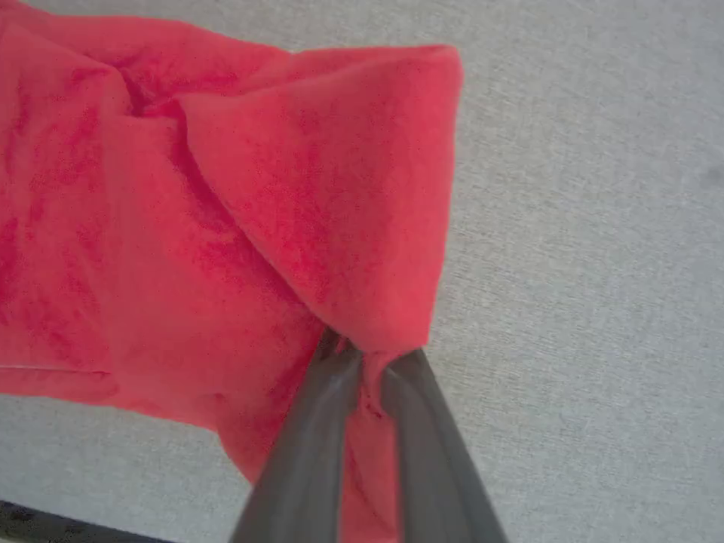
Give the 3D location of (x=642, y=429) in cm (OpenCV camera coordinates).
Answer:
(15.7, 8.8, 20.7)

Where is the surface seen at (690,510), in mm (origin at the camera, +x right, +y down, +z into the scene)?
(197, 143, 217)

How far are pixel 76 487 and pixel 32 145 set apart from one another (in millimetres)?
163

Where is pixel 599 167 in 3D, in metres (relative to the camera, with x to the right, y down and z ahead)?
(0.126, -0.055, 0.196)

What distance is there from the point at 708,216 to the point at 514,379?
0.150 m

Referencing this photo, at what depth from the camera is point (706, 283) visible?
0.211 meters

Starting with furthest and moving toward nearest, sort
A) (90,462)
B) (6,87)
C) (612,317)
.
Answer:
(612,317), (90,462), (6,87)

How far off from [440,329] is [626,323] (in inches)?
4.15

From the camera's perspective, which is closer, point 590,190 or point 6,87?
point 6,87

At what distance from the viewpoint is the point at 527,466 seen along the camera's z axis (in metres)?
0.197

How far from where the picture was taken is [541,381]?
0.638 ft

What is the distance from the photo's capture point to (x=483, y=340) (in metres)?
0.188

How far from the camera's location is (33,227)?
15.0 centimetres

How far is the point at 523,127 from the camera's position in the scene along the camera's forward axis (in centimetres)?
18.9

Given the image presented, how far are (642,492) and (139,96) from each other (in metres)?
0.326

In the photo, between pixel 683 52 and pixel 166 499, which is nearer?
pixel 166 499

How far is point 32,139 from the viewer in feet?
0.481

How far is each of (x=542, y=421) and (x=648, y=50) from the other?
21.4cm

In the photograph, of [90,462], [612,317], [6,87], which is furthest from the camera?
[612,317]

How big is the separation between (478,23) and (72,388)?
0.261 meters

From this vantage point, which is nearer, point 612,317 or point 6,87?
point 6,87

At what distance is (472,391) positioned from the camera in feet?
0.621

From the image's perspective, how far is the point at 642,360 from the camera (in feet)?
0.670
